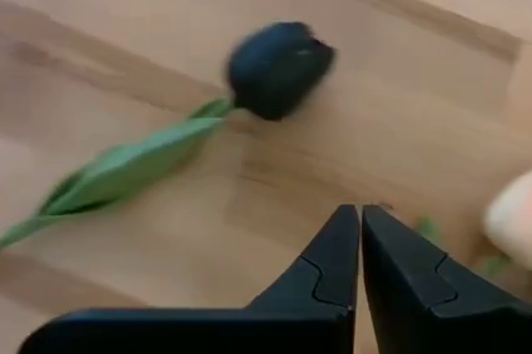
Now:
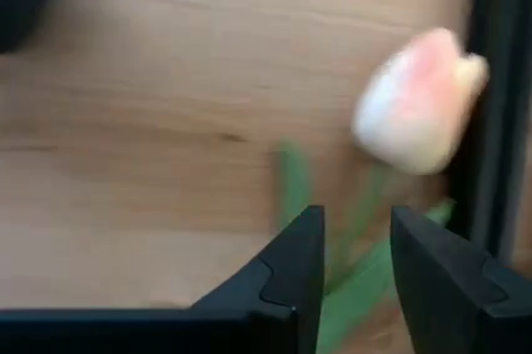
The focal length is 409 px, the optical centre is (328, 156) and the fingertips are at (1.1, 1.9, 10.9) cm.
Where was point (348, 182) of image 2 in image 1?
[472, 261]
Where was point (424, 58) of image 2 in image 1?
out of view
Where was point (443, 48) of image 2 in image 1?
out of view
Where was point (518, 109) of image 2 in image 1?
out of view
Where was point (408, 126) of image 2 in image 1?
[527, 230]
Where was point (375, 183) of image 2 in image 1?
[492, 268]
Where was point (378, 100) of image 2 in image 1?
[506, 204]
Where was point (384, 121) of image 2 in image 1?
[508, 222]
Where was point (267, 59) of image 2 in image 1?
[429, 157]
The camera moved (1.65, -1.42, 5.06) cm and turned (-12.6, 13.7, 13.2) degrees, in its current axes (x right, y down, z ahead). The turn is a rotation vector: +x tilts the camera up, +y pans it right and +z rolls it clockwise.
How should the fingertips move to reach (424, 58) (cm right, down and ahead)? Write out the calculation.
Match in image 1: out of view, so can't triangulate
Estimated depth ~ 12.6 cm
Right of the camera = (x - centre x) * depth / focal length = (424 - 328) * 12.6 / 409 = 3.0 cm
Down from the camera = (y - centre y) * depth / focal length = (58 - 156) * 12.6 / 409 = -3.0 cm
Offset = (right, down, depth) - fingertips = (3.0, -3.0, 12.6) - (1.1, 1.9, 10.9) = (1.9, -4.9, 1.7) cm
Between the fingers? no
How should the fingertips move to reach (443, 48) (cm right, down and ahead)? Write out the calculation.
Match in image 1: out of view, so can't triangulate
Estimated depth ~ 12.7 cm
Right of the camera = (x - centre x) * depth / focal length = (443 - 328) * 12.7 / 409 = 3.6 cm
Down from the camera = (y - centre y) * depth / focal length = (48 - 156) * 12.7 / 409 = -3.4 cm
Offset = (right, down, depth) - fingertips = (3.6, -3.4, 12.7) - (1.1, 1.9, 10.9) = (2.5, -5.3, 1.8) cm
Between the fingers? no
